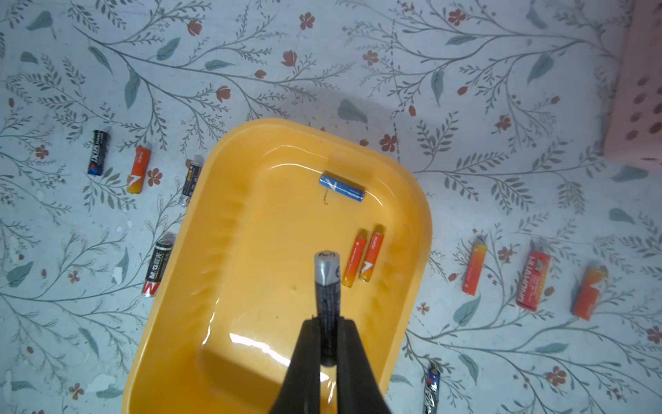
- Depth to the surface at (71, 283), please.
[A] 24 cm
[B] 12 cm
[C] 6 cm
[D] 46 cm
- [A]
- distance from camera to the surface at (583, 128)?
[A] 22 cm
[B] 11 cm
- [A]
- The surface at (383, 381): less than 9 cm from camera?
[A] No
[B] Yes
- [A]
